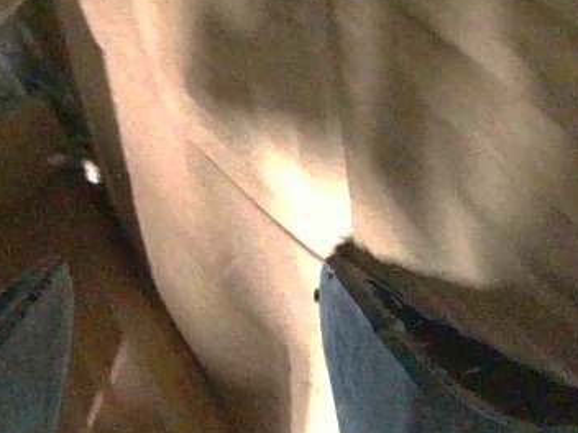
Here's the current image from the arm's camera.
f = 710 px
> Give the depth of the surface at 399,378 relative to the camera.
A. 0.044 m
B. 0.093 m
B
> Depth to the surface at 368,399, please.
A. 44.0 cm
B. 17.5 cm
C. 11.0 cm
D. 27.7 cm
C
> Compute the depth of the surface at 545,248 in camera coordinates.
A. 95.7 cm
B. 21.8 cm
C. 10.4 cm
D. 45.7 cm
C
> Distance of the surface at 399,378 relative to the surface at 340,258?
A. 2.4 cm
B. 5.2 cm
B
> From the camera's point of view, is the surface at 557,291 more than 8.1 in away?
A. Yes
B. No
B
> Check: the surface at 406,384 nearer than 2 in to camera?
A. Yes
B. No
B
